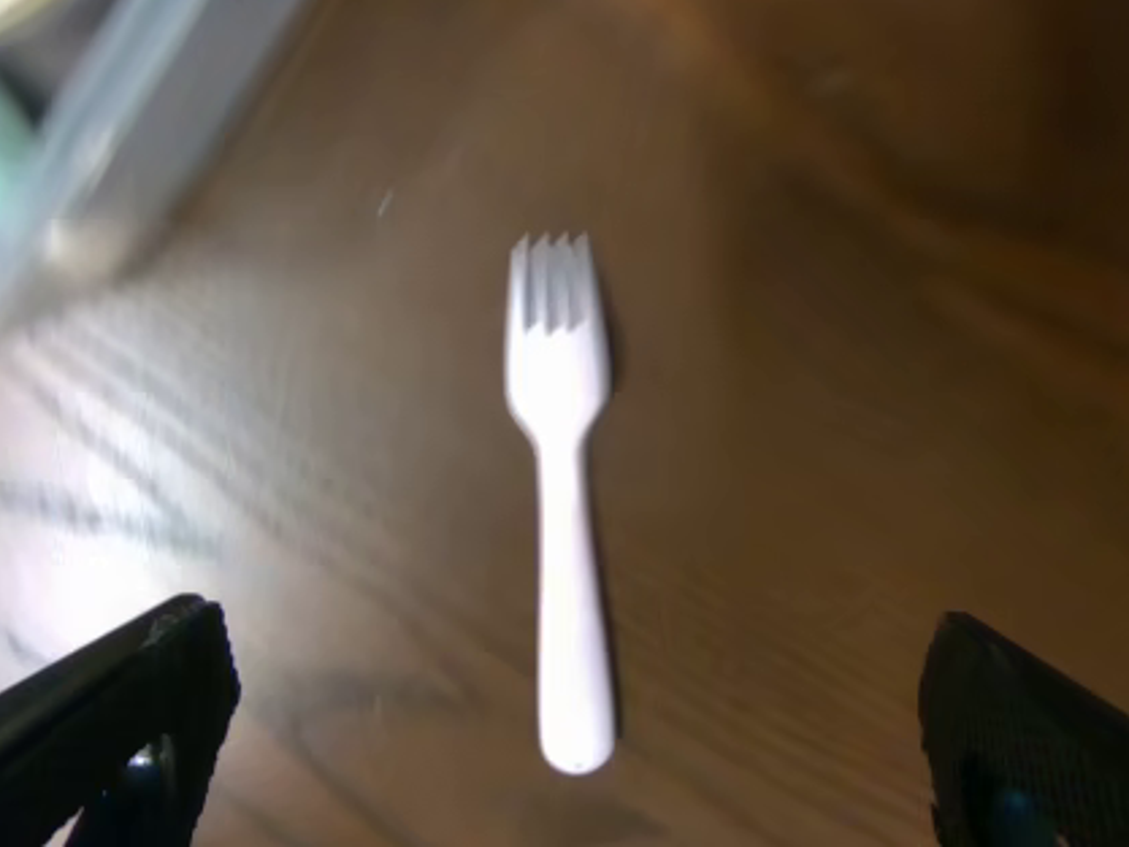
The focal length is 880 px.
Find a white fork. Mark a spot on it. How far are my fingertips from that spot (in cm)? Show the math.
Where the fingertips would meet: pixel (561, 679), depth: about 9.5 cm
White fork: pixel (556, 336), depth: about 23.5 cm
Forward = object depth - fingertip depth = 23.5 - 9.5 = 14.0 cm
Right of the fingertips: about -0.2 cm
Down from the fingertips: about -4.0 cm
Straight-line distance = sqrt(forward^2 + right^2 + down^2) = sqrt(14.0^2 + (-0.2)^2 + (-4.0)^2) = 14.6 cm
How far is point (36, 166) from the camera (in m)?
0.228
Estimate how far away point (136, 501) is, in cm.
24.7
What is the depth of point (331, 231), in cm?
23.5
